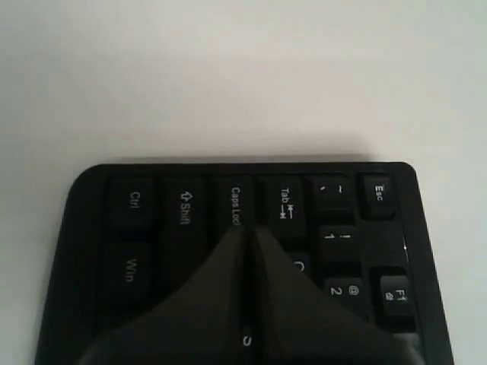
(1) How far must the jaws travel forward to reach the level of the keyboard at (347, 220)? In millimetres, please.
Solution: 26 millimetres.
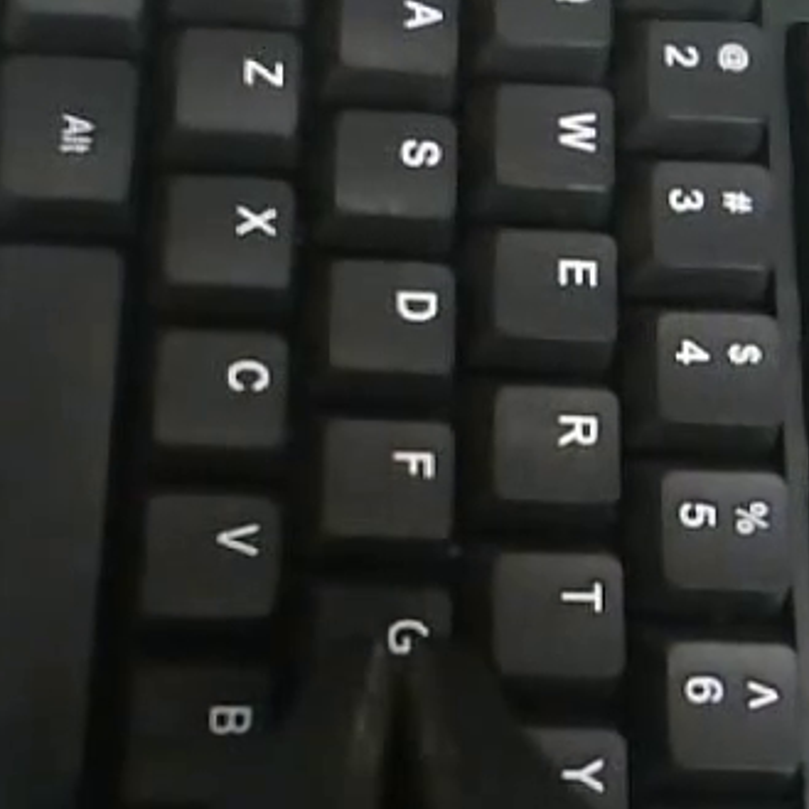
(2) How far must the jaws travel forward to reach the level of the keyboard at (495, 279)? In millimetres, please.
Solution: 37 millimetres.
